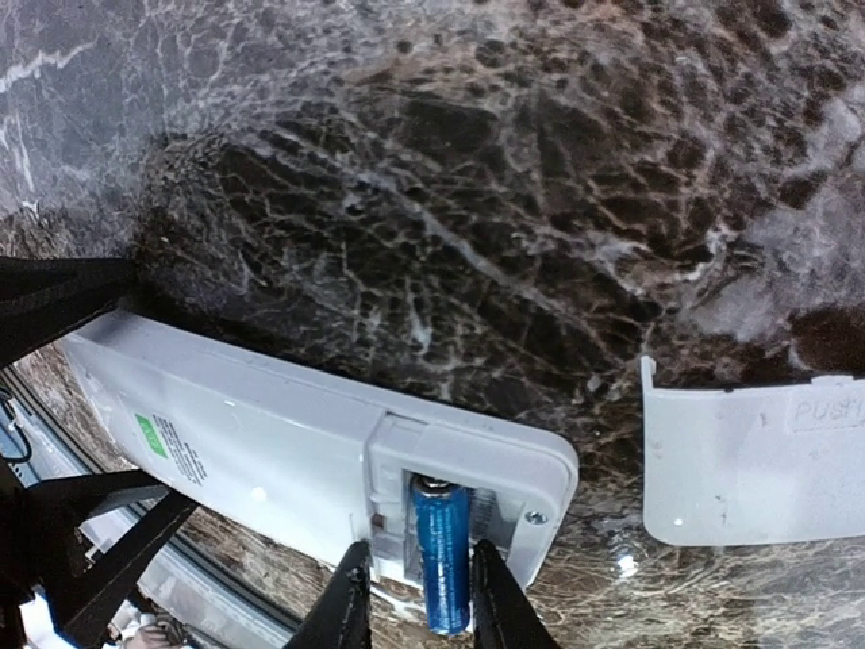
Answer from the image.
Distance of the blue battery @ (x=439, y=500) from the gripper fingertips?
27 millimeters
